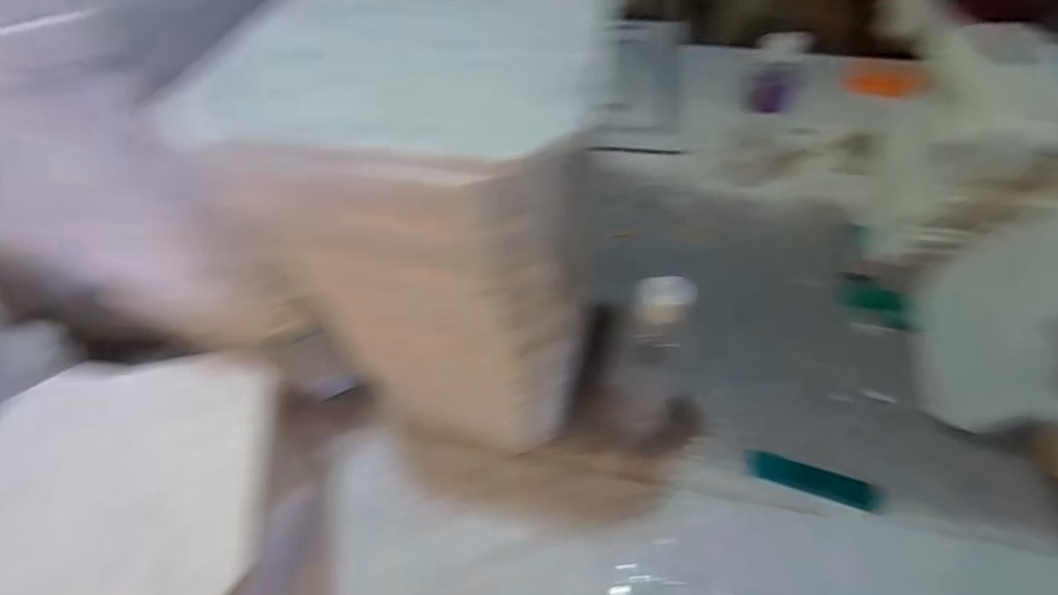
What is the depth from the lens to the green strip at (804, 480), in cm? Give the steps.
Edges: (745, 458), (877, 499)
Actual size across the line of sight ≈ 13.3 cm
Size in pixels = √((877 - 745)² + (499 - 458)²) = 138 px
Focal length ≈ 510 px
Distance from the camera = focal length × actual size / size in pixels = 510 × 13.3 / 138 = 49.2 cm
